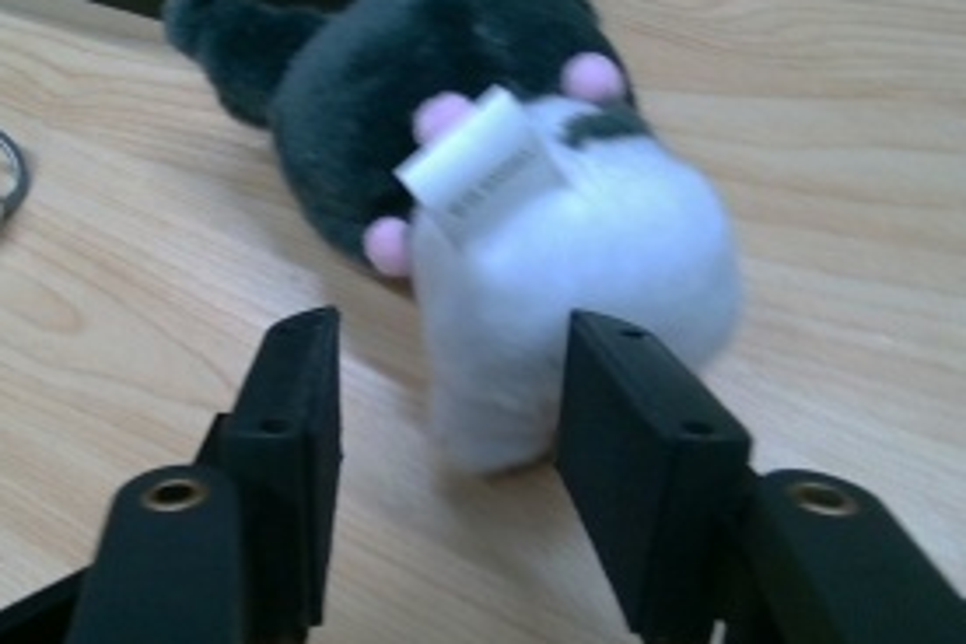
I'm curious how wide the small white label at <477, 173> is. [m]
0.02m
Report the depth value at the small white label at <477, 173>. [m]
0.10m
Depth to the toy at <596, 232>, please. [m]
0.11m
